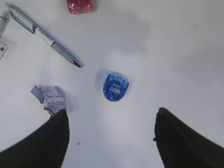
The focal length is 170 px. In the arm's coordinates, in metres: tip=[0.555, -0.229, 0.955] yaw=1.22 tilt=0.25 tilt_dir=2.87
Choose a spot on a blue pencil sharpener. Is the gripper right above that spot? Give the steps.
Blue pencil sharpener: pixel (115, 87)
Spot straight below the gripper: (110, 76)
Offset right in the picture ≈ 0.007 m
Offset up in the picture ≈ -0.017 m
Picture right, in the arm's axes = (cos(yaw), sin(yaw)) = (cos(1.22), sin(1.22)) = (0.344, 0.939)
Picture up, in the arm's axes = (-sin(yaw), cos(yaw)) = (-0.939, 0.344)
Move = offset right × picture right + offset up × picture up = 0.007 × (0.344, 0.939) + (-0.017) × (-0.939, 0.344) = (0.018, 0.001) m
Goal = tip + move = (0.555, -0.229) + (0.018, 0.001) = (0.573, -0.228) m
Distance to move = √(0.018² + 0.001²) = 0.018 m
Lined up (within 0.02 m)? 0.018 < 0.02, so yes
